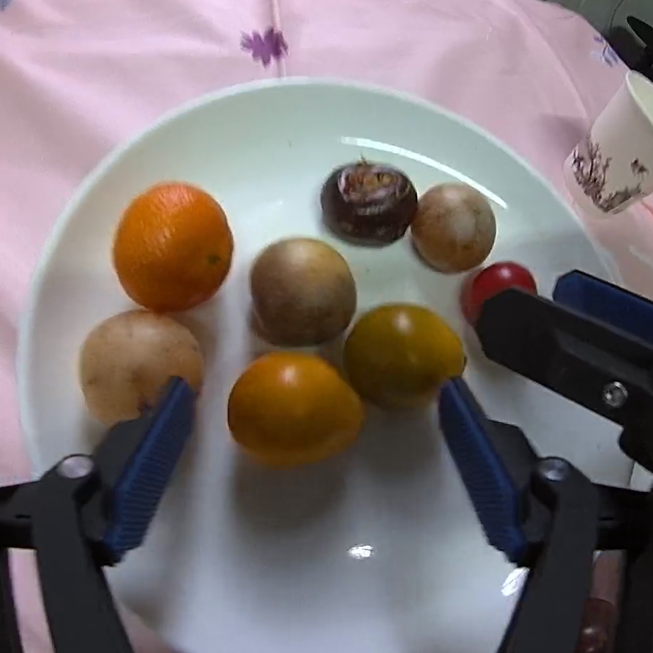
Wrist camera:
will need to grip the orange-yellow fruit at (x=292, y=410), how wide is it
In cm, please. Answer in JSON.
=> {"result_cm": 3.6}
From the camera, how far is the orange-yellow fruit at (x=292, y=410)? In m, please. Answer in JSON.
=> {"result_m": 0.115}
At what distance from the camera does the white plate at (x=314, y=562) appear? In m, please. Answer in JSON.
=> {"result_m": 0.131}
